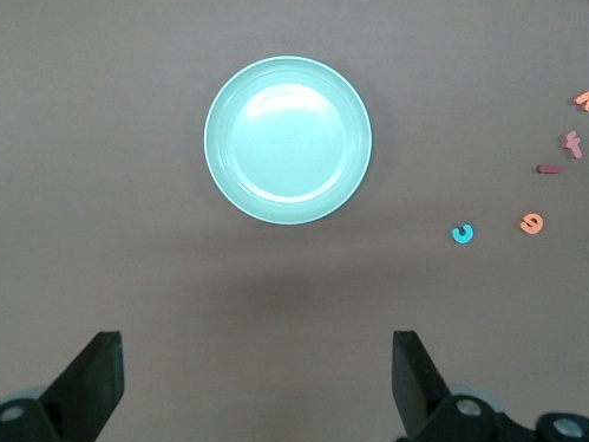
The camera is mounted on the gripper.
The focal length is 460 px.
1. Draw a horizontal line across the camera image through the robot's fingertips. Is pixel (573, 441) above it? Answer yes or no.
no
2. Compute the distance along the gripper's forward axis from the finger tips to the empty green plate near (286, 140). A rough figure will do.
0.40 meters
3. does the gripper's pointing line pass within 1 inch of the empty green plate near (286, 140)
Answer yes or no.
no
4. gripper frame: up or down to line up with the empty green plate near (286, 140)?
up
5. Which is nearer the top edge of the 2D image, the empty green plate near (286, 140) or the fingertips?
the empty green plate near (286, 140)
